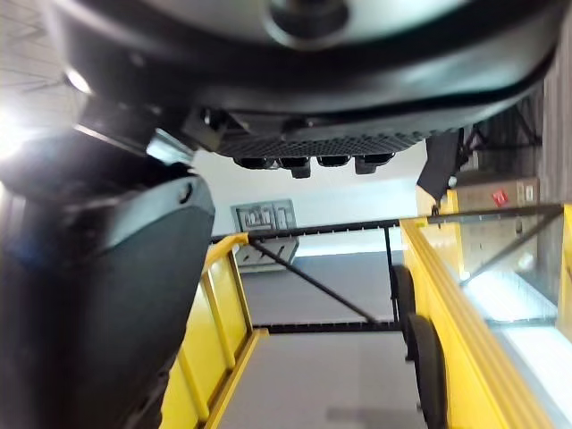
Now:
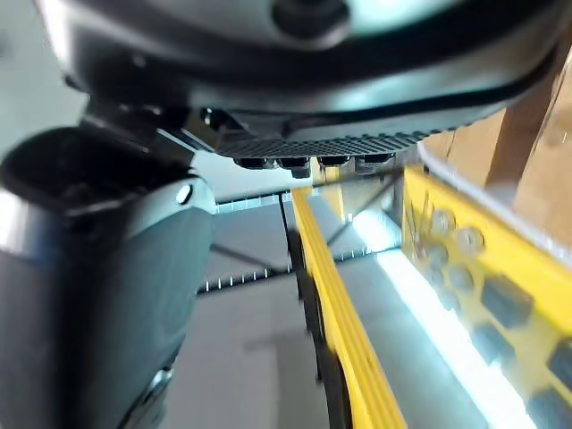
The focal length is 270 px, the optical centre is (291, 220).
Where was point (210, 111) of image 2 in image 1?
on the gripper
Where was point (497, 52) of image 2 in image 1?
on the gripper
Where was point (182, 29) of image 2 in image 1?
on the gripper
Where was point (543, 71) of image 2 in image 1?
on the gripper
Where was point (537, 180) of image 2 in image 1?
out of view
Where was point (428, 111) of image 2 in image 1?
on the gripper
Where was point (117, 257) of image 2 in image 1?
on the gripper
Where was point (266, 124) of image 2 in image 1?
on the gripper
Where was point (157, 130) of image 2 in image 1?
on the gripper
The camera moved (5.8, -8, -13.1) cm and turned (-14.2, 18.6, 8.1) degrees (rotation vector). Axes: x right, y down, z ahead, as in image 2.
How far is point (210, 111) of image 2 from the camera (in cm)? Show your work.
In image 1: it moves with the camera, so can't triangulate
Depth by eye ~ 6.4 cm
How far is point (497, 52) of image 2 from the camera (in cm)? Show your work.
In image 1: it moves with the camera, so can't triangulate
Depth by eye ~ 4.4 cm
